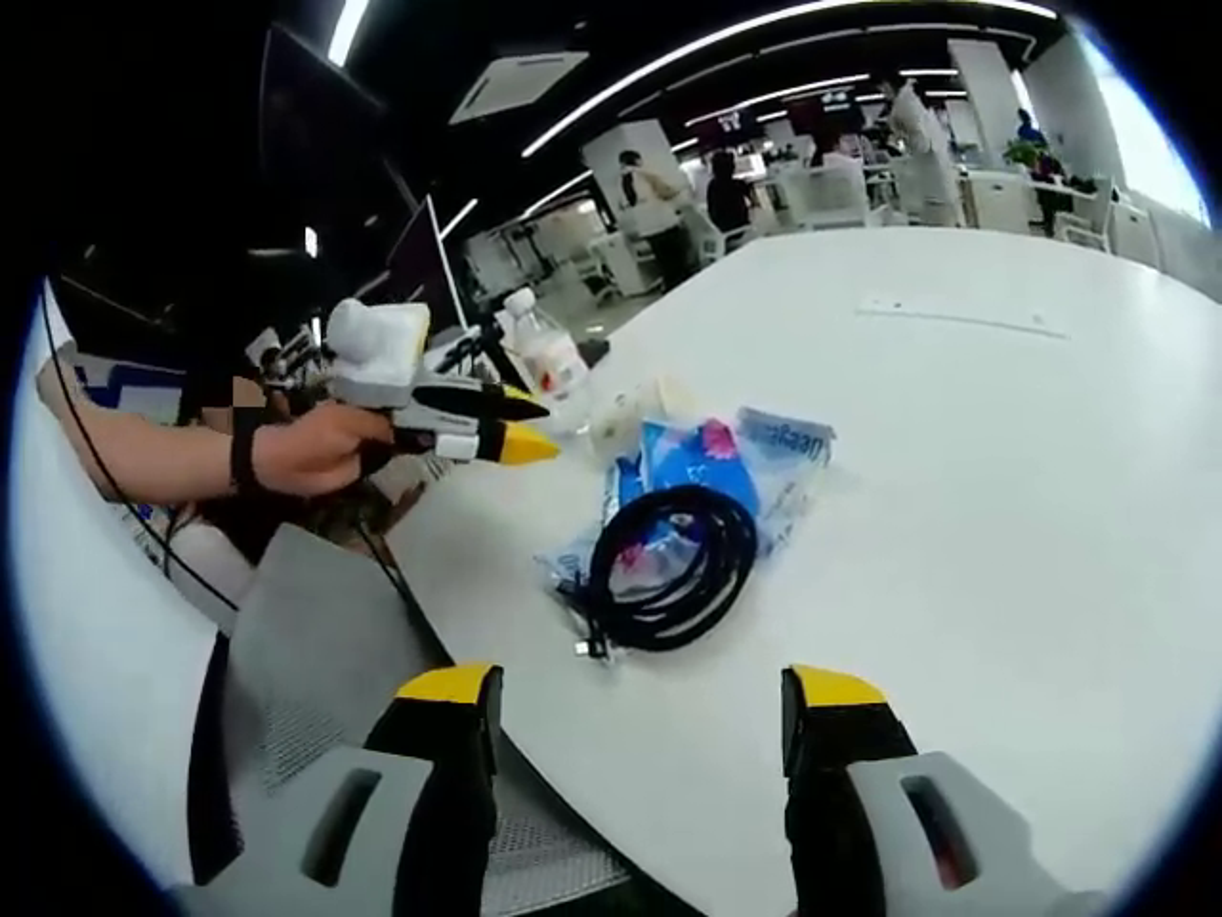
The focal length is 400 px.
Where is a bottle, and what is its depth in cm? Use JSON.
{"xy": [558, 371], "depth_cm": 41.5}
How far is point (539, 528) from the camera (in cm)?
36.5
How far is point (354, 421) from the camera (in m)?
0.239
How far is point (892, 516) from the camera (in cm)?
21.5
